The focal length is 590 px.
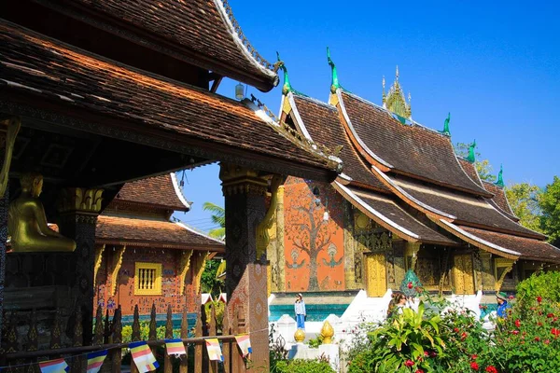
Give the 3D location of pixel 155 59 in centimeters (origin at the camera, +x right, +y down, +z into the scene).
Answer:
(-155, -159, 732)

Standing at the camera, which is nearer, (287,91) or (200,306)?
(200,306)

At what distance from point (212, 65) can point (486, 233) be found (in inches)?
533

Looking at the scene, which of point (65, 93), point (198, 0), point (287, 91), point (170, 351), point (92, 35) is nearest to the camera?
point (65, 93)

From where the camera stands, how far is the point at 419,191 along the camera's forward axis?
61.7 feet

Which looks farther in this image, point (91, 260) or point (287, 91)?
point (287, 91)

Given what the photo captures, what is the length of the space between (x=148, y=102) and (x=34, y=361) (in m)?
2.59

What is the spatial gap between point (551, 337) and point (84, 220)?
19.3 ft

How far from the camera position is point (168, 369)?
5.62m

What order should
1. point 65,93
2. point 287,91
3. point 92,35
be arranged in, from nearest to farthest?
point 65,93 < point 92,35 < point 287,91

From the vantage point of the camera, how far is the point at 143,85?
6.32 meters

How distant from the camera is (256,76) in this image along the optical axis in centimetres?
797

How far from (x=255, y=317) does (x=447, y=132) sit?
804 inches

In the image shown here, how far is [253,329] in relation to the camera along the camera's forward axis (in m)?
6.65

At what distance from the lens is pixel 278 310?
1744 cm

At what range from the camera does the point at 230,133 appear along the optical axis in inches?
245

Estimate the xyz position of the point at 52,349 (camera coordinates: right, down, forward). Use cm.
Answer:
(-186, 133, 479)

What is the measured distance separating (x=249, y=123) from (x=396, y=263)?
9434mm

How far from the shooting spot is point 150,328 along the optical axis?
5.64 metres

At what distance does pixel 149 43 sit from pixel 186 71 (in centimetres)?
83

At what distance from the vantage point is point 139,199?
17.2m

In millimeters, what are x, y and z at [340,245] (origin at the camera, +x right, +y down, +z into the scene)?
(1700, 1673, 16562)
